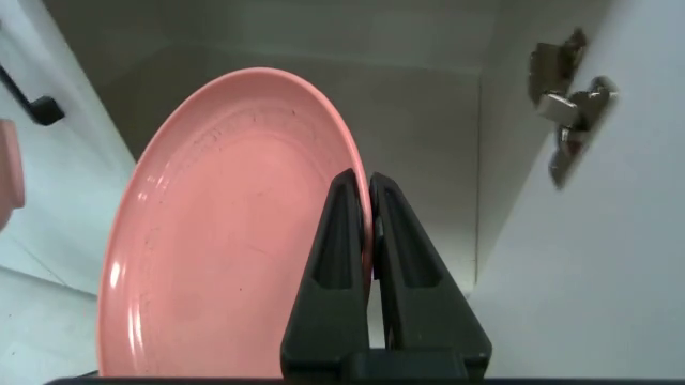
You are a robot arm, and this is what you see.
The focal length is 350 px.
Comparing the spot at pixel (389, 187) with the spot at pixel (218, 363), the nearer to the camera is the spot at pixel (389, 187).
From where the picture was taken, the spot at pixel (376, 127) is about 20.1 in away.
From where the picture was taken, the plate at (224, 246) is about 6.6 in away.
